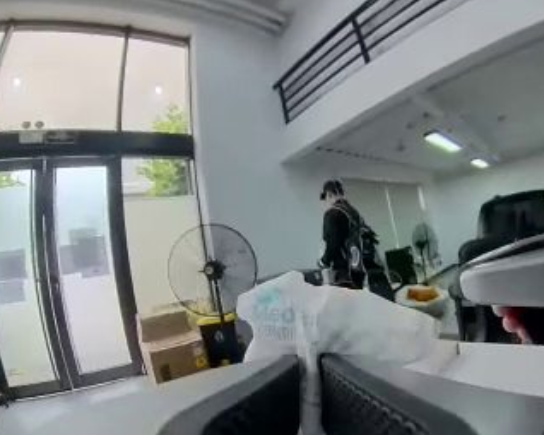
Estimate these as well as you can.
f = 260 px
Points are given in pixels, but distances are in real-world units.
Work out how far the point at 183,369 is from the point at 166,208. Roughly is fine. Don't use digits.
one hundred eighty-six centimetres

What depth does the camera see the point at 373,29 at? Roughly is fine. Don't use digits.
two hundred fifty-three centimetres

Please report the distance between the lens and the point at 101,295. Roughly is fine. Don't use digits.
two hundred fifty-four centimetres

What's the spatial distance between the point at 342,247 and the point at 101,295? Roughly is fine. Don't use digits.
two hundred fifty-seven centimetres

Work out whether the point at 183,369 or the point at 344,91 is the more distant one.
the point at 344,91

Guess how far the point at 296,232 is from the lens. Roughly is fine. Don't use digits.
three hundred eighty-one centimetres

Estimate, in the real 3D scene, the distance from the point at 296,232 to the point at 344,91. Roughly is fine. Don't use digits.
two hundred four centimetres

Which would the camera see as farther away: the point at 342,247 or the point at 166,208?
the point at 166,208

